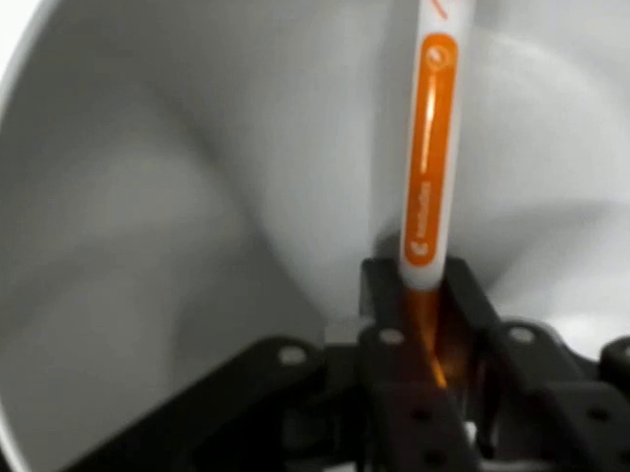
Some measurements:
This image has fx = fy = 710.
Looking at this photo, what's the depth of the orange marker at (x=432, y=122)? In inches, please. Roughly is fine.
5 inches.
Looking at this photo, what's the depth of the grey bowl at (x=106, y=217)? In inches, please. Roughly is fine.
5 inches.
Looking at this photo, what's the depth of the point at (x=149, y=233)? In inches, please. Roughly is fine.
5 inches.
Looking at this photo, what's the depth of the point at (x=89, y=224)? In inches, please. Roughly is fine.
5 inches.
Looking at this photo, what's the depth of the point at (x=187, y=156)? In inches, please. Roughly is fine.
5 inches.
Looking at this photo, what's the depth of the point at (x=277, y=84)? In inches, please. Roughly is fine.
6 inches.
